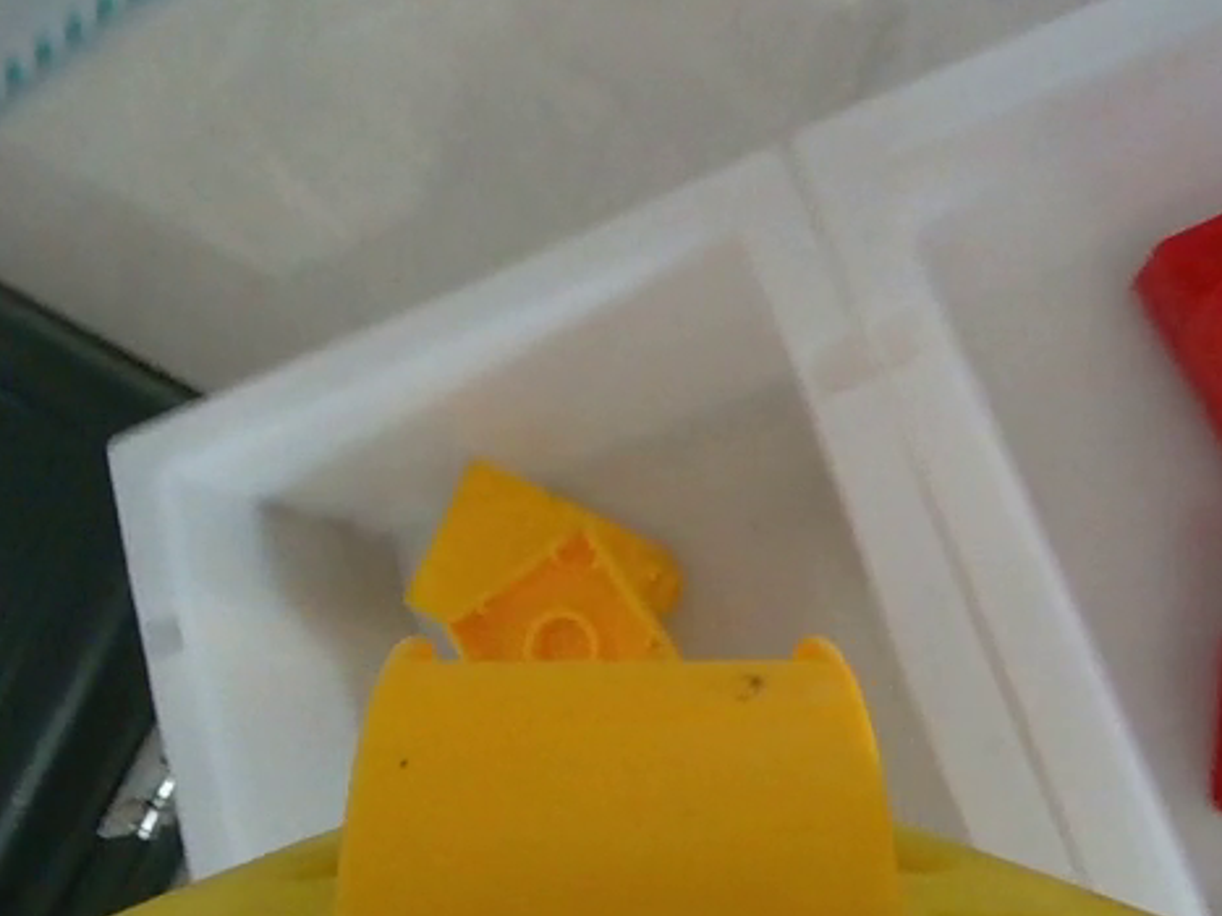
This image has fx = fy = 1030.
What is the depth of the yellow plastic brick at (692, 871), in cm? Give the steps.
Physical size ≈ 3.1 cm
Edge pixels: (342, 870), (896, 873)
Size in pixels = √((896 − 342)² + (873 − 870)²) = 554 px
Distance from the camera = focal length × physical size ÷ size in pixels = 1030 × 3.1 ÷ 554 = 5.8 cm
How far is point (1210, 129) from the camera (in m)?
0.159
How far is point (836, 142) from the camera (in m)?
0.145
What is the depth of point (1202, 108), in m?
0.152
